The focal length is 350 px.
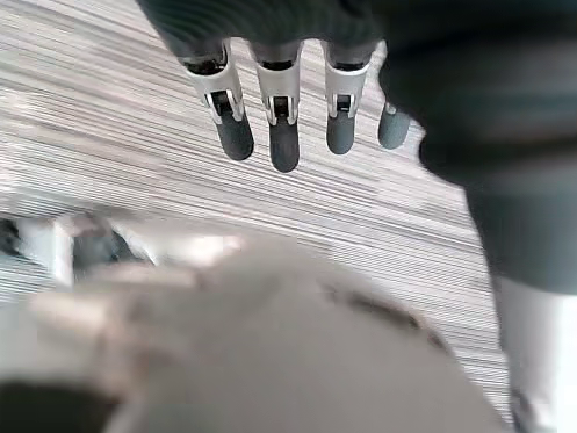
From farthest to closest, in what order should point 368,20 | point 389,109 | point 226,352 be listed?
point 389,109
point 226,352
point 368,20

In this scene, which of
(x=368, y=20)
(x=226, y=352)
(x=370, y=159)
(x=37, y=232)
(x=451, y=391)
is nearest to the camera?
(x=368, y=20)

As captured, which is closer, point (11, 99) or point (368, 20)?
point (368, 20)

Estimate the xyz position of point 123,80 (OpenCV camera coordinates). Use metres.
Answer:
(-0.235, -0.195, 0.514)

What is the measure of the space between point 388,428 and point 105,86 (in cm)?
55.9

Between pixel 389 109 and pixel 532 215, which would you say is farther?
pixel 389 109

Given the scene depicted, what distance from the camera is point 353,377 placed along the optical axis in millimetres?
99

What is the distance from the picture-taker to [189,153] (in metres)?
0.54

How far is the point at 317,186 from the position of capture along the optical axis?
1.975 ft

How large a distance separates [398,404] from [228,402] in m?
0.05

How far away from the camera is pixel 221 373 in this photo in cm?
11.1

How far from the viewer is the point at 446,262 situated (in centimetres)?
67.4

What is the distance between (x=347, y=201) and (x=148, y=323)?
19.88 inches

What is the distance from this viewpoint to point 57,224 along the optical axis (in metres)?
0.44

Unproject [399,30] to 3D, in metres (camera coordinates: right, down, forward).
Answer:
(0.018, -0.029, 0.054)

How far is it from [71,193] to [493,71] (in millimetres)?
548

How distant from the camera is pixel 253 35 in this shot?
0.08 metres

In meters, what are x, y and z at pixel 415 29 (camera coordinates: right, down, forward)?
(0.019, -0.028, 0.052)

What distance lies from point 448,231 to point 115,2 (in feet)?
2.23

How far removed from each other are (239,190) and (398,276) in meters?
0.33

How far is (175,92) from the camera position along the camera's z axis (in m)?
0.54

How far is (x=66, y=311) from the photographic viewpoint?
187mm
